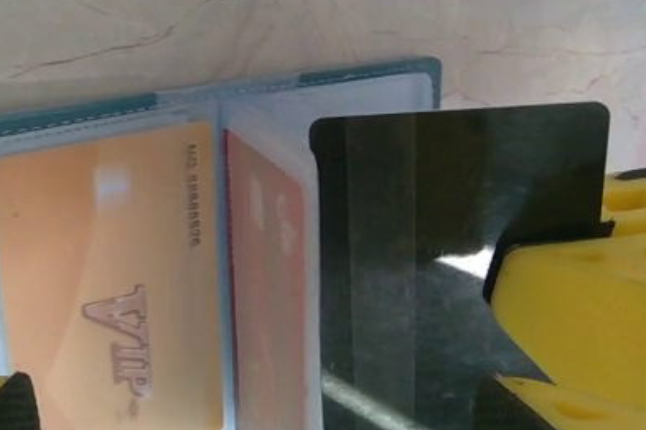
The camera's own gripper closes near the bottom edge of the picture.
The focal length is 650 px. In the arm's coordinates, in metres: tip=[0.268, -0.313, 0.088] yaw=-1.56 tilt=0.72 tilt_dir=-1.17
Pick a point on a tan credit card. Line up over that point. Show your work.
Tan credit card: pixel (102, 223)
Spot straight below the gripper: (79, 290)
Gap right in the image ≈ 0.007 m
Gap up in the image ≈ 0.014 m
Image right, in the arm's axes = (cos(yaw), sin(yaw)) = (cos(-1.56), sin(-1.56)) = (0.011, -1.000)
Image up, in the arm's axes = (-sin(yaw), cos(yaw)) = (1.000, 0.011)
Move = gap right * image right + gap up * image up = 0.007 * (0.011, -1.000) + 0.014 * (1.000, 0.011) = (0.014, -0.007) m
New position = tip + move = (0.268, -0.313) + (0.014, -0.007) = (0.282, -0.320) m
Distance to move = sqrt(0.014^2 + (-0.007)^2) = 0.016 m
Lined up to begin with (within 0.02 m)? 0.016 < 0.02, so yes
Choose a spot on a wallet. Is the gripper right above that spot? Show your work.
Wallet: pixel (117, 251)
Spot straight below the gripper: (79, 290)
Gap right in the image ≈ 0.010 m
Gap up in the image ≈ 0.007 m
Image right, in the arm's axes = (cos(yaw), sin(yaw)) = (cos(-1.56), sin(-1.56)) = (0.011, -1.000)
Image up, in the arm's axes = (-sin(yaw), cos(yaw)) = (1.000, 0.011)
Move = gap right * image right + gap up * image up = 0.010 * (0.011, -1.000) + 0.007 * (1.000, 0.011) = (0.007, -0.010) m
New position = tip + move = (0.268, -0.313) + (0.007, -0.010) = (0.275, -0.323) m
Distance to move = sqrt(0.007^2 + (-0.010)^2) = 0.012 m
Lined up (within 0.02 m)? 0.012 < 0.02, so yes
